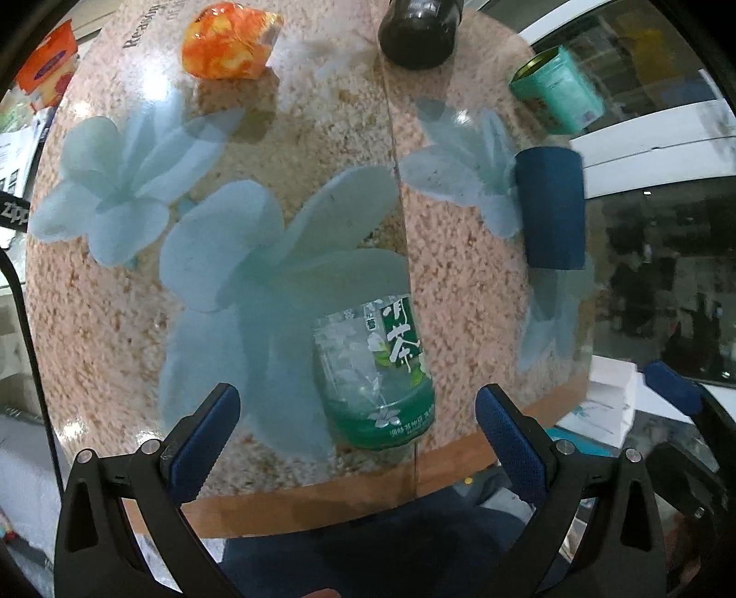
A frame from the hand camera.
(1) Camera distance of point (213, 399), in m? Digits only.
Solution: 0.089
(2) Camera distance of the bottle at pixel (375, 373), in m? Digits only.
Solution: 0.134
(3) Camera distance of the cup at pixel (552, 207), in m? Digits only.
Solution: 0.197
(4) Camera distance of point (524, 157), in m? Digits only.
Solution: 0.205
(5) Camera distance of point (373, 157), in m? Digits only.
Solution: 0.188
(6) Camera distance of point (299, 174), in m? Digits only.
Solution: 0.172
